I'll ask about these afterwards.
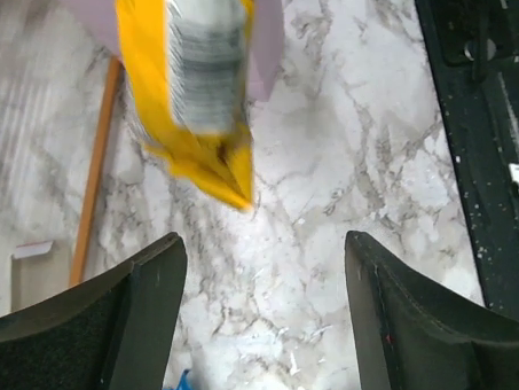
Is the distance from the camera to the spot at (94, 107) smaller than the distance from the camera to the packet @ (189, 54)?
No.
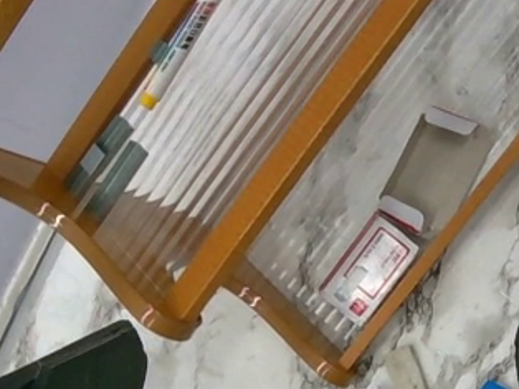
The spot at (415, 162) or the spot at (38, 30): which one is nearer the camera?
The spot at (415, 162).
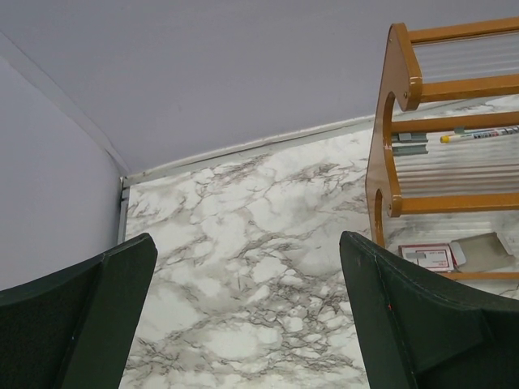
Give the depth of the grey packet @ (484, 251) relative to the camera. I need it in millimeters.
470 millimetres.
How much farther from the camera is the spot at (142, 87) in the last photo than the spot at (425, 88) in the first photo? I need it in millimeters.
115 millimetres.
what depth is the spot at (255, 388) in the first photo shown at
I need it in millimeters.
399 millimetres.
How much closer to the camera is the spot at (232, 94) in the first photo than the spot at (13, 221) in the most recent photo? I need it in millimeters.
288 millimetres.
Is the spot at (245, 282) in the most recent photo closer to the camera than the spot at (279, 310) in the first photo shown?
No.
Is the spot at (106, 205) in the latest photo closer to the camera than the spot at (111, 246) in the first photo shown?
No.
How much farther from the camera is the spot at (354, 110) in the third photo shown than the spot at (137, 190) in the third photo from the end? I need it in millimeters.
208 millimetres.
